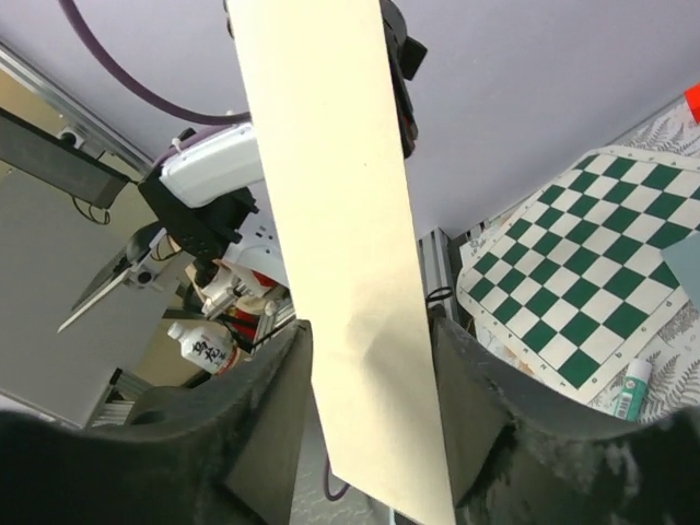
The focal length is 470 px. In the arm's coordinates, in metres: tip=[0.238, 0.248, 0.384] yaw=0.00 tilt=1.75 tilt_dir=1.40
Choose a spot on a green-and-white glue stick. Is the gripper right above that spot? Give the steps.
Green-and-white glue stick: pixel (630, 399)
Where the gripper would land: below the image
Offset right in the image ≈ 0.004 m
Offset up in the image ≈ 0.178 m
Image right, in the arm's axes = (cos(yaw), sin(yaw)) = (cos(0.00), sin(0.00)) = (1.000, 0.000)
Image up, in the arm's axes = (-sin(yaw), cos(yaw)) = (0.000, 1.000)
Move = offset right · image right + offset up · image up = 0.004 · (1.000, 0.000) + 0.178 · (0.000, 1.000) = (0.004, 0.178) m
Goal = tip + move = (0.238, 0.248) + (0.004, 0.178) = (0.242, 0.426) m
Length of the move = √(0.004² + 0.178²) = 0.178 m
Lined up (within 0.02 m)? 0.178 ≥ 0.02, so no
